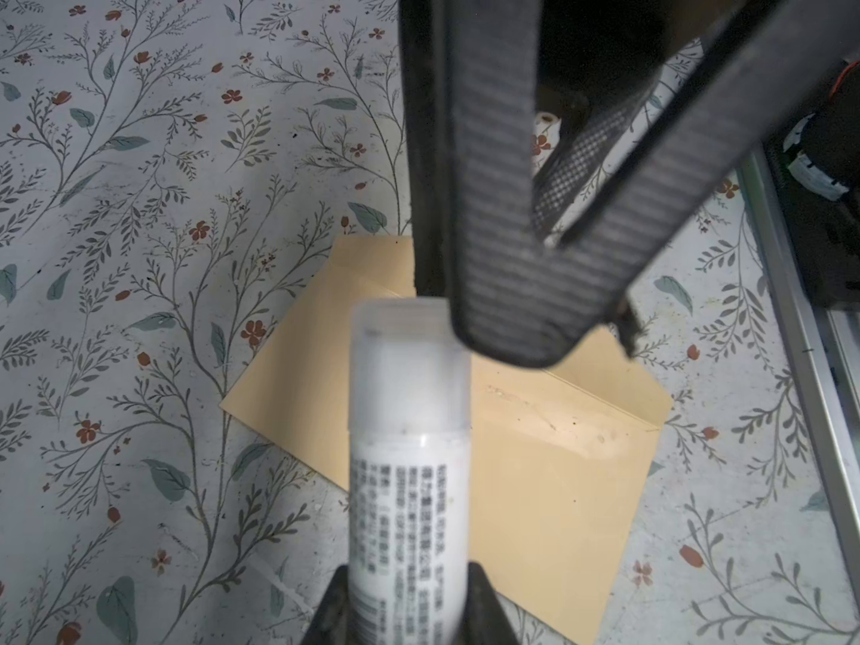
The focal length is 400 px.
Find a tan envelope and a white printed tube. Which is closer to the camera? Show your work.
Tan envelope: at (567, 426), depth ≈ 21.9 cm
White printed tube: at (408, 354), depth ≈ 7.3 cm
Compare the depths: 7.3 < 21.9
Closer to the camera: white printed tube
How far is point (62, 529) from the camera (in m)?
0.216
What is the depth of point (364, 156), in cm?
30.2
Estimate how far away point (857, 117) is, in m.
0.231
